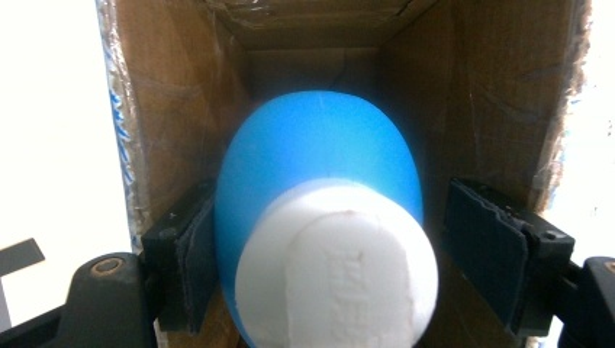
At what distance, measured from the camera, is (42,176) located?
24.4cm

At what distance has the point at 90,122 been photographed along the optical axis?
0.766 ft

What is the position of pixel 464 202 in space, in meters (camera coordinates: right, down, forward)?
(0.041, 0.007, 0.083)

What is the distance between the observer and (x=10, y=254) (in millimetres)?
257

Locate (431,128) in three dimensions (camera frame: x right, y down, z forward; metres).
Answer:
(0.053, -0.020, 0.135)

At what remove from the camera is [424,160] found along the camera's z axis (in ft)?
0.448

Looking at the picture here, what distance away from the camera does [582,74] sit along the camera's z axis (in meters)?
0.069

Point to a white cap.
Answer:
(319,190)

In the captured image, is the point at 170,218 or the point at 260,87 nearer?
the point at 170,218

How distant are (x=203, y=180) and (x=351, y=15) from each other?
101mm

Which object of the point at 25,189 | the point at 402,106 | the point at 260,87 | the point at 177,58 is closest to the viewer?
the point at 177,58

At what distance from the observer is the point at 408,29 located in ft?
0.520

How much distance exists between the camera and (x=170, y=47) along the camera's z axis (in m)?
0.087

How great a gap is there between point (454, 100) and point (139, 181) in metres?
0.107

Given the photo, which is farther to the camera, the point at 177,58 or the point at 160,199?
the point at 177,58

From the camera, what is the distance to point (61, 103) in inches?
9.14

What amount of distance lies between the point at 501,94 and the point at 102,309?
0.357ft
